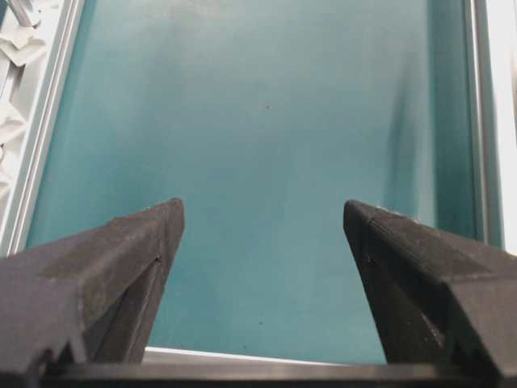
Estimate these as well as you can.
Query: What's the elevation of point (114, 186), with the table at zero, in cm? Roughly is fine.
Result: 0 cm
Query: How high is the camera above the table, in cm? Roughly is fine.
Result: 27 cm
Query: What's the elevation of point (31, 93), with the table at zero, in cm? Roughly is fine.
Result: 3 cm
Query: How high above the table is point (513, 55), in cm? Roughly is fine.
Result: 2 cm
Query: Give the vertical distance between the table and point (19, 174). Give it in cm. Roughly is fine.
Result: 3 cm
